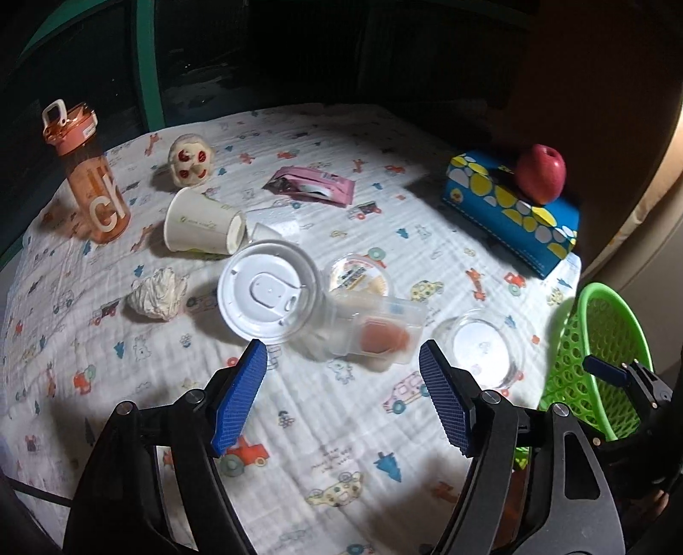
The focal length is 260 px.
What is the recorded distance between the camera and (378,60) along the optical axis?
590mm

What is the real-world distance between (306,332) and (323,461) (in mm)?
120

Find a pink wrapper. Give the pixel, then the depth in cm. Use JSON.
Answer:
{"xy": [312, 186], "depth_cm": 34.8}

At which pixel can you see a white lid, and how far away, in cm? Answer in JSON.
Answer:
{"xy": [269, 295], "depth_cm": 23.4}

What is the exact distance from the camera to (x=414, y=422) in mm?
198

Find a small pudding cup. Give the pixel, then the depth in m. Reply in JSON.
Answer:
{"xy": [357, 273], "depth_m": 0.253}

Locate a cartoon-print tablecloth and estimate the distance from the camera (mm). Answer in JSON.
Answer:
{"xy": [325, 461], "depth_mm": 172}

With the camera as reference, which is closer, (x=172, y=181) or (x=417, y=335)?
(x=417, y=335)

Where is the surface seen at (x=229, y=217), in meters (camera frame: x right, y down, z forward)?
(-0.121, -0.061, 0.255)

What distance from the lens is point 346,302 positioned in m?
0.238

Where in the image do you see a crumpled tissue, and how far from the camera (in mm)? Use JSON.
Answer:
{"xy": [158, 293], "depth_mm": 196}

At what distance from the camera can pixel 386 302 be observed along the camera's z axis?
23.5 centimetres

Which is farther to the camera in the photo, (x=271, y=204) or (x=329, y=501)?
(x=271, y=204)

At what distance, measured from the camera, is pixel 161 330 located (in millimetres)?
219

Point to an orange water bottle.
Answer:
(90, 179)

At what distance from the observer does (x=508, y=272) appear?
0.318 m

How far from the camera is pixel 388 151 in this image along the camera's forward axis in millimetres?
494

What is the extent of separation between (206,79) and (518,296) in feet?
2.311

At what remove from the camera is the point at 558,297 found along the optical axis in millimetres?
295

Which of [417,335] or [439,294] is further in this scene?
[439,294]

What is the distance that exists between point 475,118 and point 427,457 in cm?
69.4

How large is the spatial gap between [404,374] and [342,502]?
0.425 ft

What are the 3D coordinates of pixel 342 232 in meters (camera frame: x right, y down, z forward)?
(-0.002, -0.054, 0.332)
